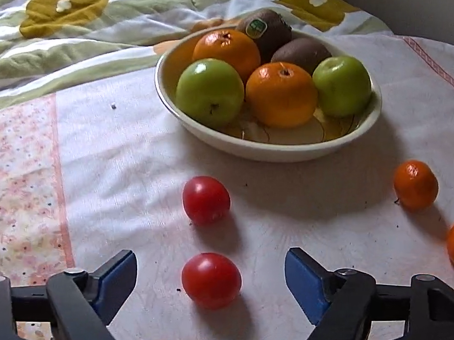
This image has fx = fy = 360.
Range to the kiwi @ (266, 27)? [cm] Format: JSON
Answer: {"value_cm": 32.2}
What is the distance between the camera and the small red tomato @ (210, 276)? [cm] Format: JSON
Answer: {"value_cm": 18.8}
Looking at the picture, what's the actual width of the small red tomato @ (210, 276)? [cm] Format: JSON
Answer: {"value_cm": 3.0}
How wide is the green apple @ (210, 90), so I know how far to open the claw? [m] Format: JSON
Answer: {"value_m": 0.051}
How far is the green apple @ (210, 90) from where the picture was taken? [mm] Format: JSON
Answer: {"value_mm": 257}
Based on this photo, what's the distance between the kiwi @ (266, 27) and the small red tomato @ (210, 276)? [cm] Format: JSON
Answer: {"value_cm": 24.4}
